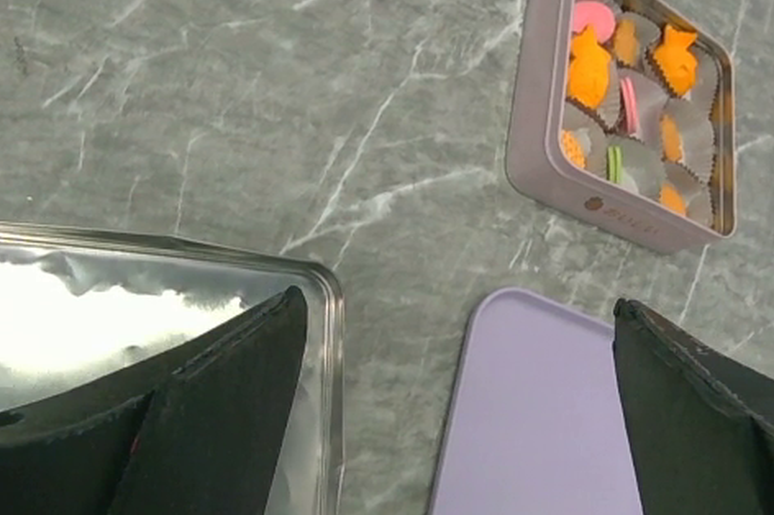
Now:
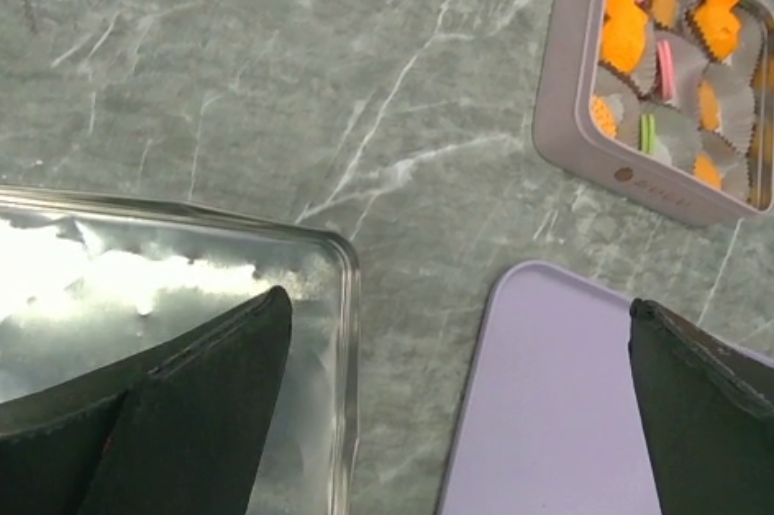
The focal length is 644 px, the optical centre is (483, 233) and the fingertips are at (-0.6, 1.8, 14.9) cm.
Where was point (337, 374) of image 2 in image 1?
[322, 402]
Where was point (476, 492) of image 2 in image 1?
out of view
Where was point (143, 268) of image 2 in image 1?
[130, 300]
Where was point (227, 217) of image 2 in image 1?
[213, 249]
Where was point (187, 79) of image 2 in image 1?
[174, 118]
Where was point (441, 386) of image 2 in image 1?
[424, 412]
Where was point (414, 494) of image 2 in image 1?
out of view
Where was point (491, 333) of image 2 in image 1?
[471, 359]
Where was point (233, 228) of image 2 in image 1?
[219, 261]
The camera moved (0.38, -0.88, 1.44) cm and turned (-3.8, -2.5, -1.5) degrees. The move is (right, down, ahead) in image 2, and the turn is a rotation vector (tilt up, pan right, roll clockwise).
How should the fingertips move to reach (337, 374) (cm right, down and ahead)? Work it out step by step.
In image 1: (322, 402)
Lens distortion: small
Without the rotation = (322, 402) rotated by (3.8, 2.5, 1.5) degrees = (350, 352)
Shift in y = 352 - 374 = -22 px
Pixels from centre = 352 - 233 = 119 px
Depth = (focal length * move down - pixels from centre * move ahead) / shift = (644 * (-0.88) - 119 * 1.44) / (-22) = (-566.72 - 171.36) / (-22) = -738.08 / (-22) = 33.5 cm
Right of the camera = (x - centre x) * depth / focal length = (337 - 483) * 33.5 / 644 = -7.6 cm
Down from the camera = (y - centre y) * depth / focal length = (374 - 233) * 33.5 / 644 = 7.3 cm
From the fingertips = (right, down, depth) - fingertips = (-7.6, 7.3, 33.5) - (-0.6, 1.8, 14.9) = (-7.0, 5.5, 18.6) cm
Between the fingers? no
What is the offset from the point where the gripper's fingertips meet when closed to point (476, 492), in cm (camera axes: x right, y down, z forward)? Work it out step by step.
In image 1: out of view, so can't triangulate
Estimated depth ~ 36.5 cm
Right of the camera = (x - centre x) * depth / focal length = (476 - 483) * 36.5 / 644 = -0.4 cm
Down from the camera = (y - centre y) * depth / focal length = (492 - 233) * 36.5 / 644 = 14.7 cm
From the fingertips = (right, down, depth) - fingertips = (-0.4, 14.7, 36.5) - (-0.6, 1.8, 14.9) = (0.2, 12.9, 21.6) cm
Between the fingers? no
